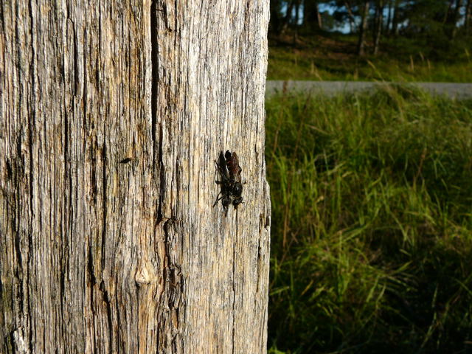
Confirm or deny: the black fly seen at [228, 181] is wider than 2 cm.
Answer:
no
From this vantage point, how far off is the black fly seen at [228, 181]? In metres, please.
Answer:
I'd estimate 0.245 m.
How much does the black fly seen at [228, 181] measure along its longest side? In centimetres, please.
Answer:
2.2 cm end to end.
